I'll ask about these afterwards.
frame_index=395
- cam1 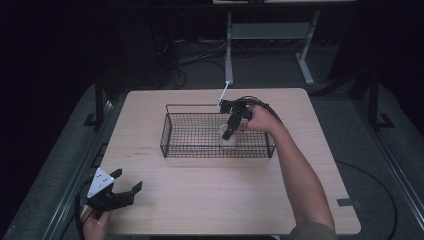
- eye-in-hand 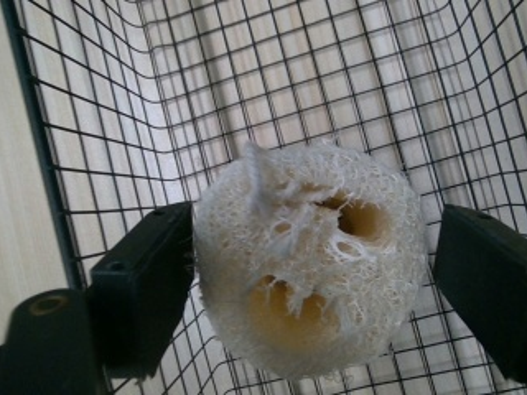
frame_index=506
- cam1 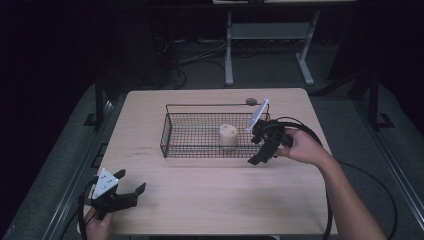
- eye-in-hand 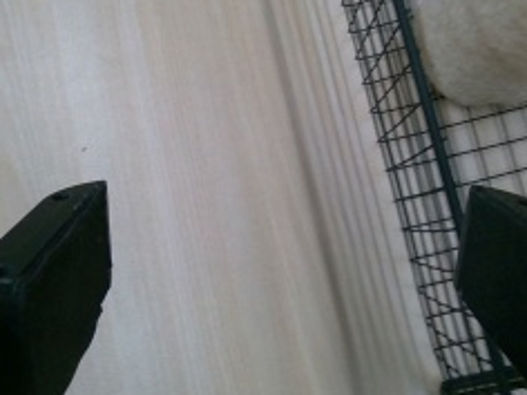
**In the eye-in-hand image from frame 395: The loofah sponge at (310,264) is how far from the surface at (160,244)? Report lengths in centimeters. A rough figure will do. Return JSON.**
{"value_cm": 3}

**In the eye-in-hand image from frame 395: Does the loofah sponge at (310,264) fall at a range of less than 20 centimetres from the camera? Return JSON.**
{"value": true}

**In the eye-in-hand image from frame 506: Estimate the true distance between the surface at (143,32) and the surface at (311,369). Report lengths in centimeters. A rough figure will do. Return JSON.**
{"value_cm": 17}

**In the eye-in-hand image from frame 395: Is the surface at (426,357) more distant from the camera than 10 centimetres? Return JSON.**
{"value": true}

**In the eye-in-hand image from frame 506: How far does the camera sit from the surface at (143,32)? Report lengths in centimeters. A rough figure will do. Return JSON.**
{"value_cm": 22}

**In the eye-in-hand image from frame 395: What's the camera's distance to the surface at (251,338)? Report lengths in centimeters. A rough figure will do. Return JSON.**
{"value_cm": 8}

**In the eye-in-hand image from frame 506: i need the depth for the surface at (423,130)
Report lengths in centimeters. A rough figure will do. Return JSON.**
{"value_cm": 22}

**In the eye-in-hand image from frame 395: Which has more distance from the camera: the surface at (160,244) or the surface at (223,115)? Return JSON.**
{"value": "surface at (223,115)"}

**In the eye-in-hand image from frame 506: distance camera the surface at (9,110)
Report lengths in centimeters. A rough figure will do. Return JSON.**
{"value_cm": 22}

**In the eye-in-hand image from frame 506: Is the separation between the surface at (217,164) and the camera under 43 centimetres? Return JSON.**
{"value": true}

